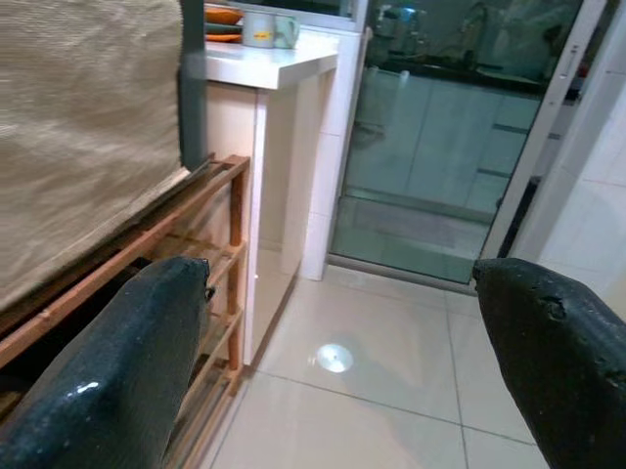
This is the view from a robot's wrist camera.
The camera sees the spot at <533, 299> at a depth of 8 cm.
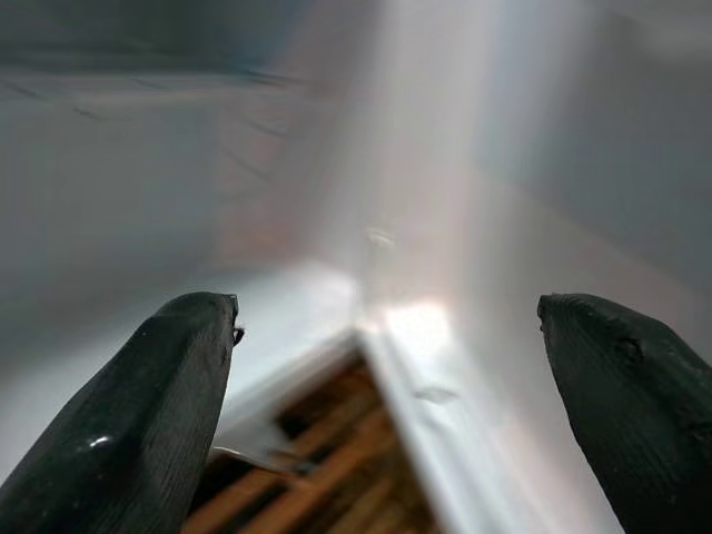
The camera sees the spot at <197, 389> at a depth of 7 cm.
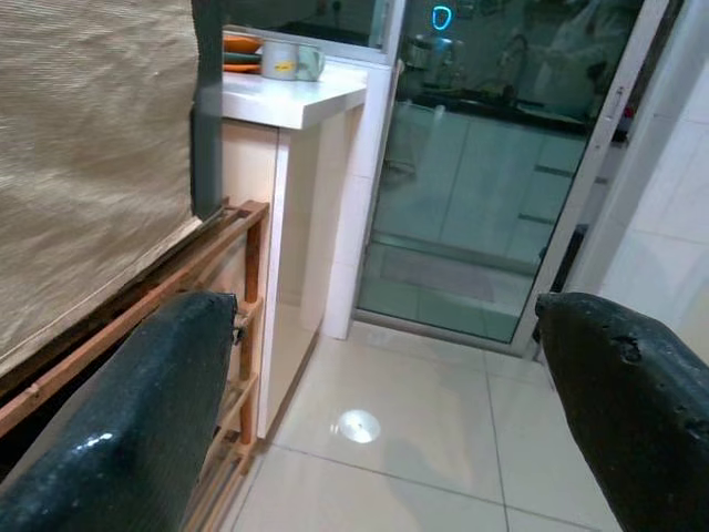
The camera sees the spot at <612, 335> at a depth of 7 cm.
